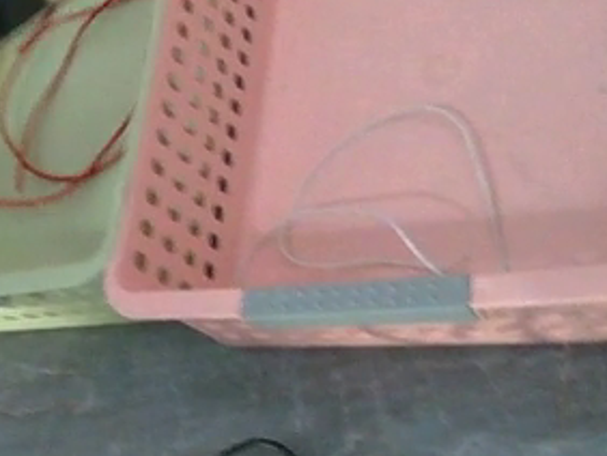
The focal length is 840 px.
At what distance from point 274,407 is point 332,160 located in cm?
11.9

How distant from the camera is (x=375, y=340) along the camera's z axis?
347 millimetres

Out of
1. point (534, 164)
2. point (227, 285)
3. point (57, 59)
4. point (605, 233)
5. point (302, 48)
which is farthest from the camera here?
point (57, 59)

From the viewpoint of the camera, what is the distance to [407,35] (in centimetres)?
41.7

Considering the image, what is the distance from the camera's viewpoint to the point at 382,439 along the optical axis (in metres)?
0.342

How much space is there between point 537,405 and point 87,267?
0.178m

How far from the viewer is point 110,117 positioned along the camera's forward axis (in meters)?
0.487

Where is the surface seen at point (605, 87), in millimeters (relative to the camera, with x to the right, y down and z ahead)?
(121, -58, 361)

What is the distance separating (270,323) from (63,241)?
0.209 m

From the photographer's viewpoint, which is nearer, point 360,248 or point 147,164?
point 147,164

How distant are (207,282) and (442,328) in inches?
4.47

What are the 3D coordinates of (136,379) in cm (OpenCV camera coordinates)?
(-8.1, 7.4, 40.4)

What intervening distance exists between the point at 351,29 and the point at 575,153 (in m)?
0.136

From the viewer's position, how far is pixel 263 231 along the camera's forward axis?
404 mm

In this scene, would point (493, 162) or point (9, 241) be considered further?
point (9, 241)

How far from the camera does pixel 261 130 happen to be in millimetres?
432

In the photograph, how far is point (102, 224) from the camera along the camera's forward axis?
0.452 m

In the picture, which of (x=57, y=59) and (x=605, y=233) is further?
(x=57, y=59)

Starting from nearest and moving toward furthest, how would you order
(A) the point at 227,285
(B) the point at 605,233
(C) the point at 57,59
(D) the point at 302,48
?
(B) the point at 605,233 → (A) the point at 227,285 → (D) the point at 302,48 → (C) the point at 57,59

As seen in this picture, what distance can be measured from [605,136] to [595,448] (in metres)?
0.122

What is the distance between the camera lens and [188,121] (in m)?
0.386

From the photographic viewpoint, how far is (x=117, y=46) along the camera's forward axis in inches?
20.19

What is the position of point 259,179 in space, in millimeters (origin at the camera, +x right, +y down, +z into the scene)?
(-23, -24, 419)
